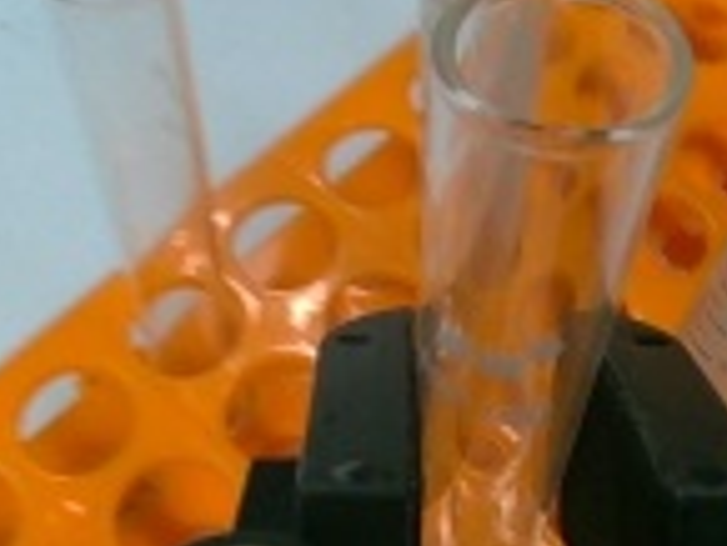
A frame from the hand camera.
[request] So how far away from us is pixel x=172, y=217 in this picture? [centimetres]
[reply] 15.6
[request] How far off is pixel x=574, y=242 from whoever took this picture? [centimetres]
[reply] 6.3
[request] depth of pixel x=609, y=523
[centimetres]
[reply] 8.4
[request] Could you figure out which of pixel x=213, y=483 and pixel x=263, y=127 is farther away?
[reply] pixel x=263, y=127
[request] Find out if pixel x=343, y=137 is farther than 9.7 cm from the camera
Write 1 for yes and 0 for no.
[reply] 1
